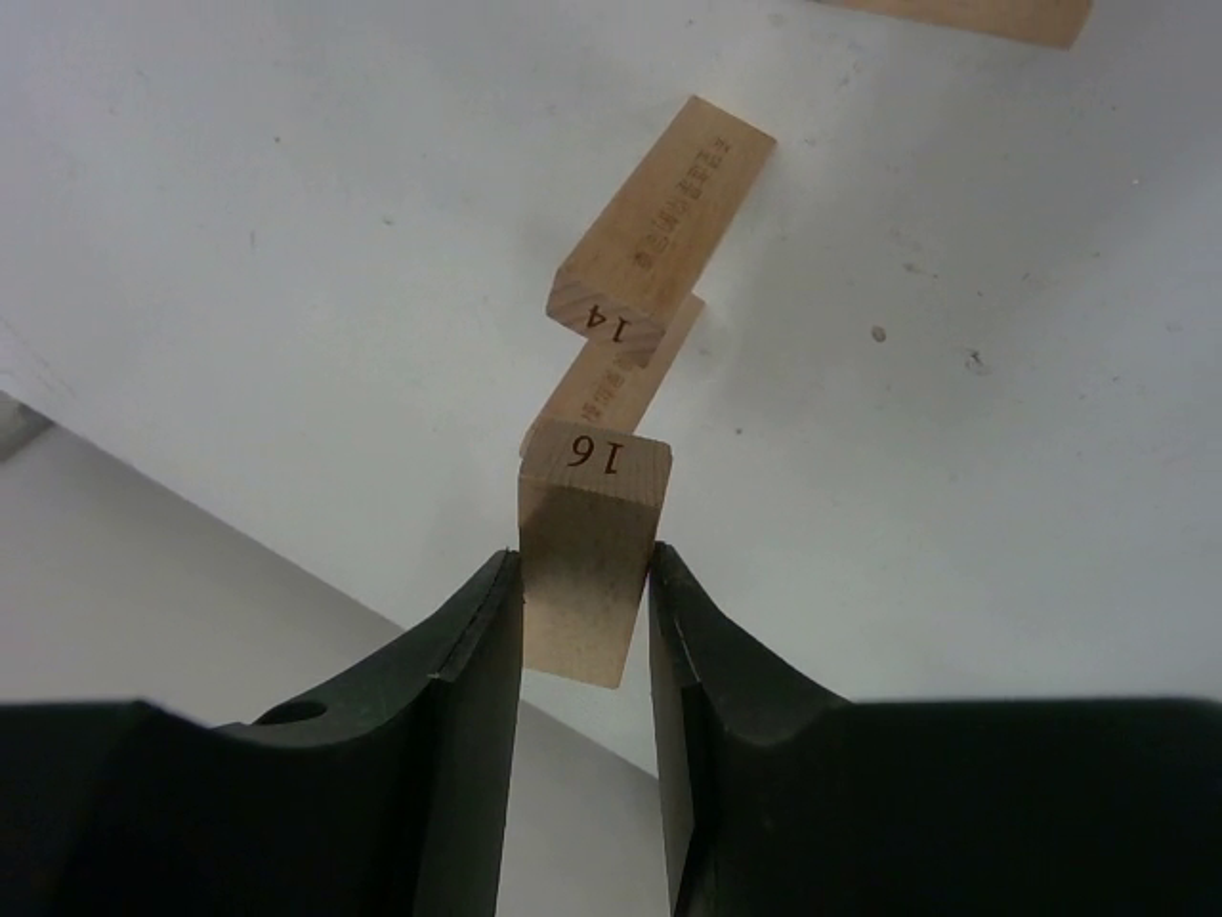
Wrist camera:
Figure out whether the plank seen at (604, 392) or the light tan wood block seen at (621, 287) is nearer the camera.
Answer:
the light tan wood block
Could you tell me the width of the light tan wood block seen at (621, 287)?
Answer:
approx. 2.4 centimetres
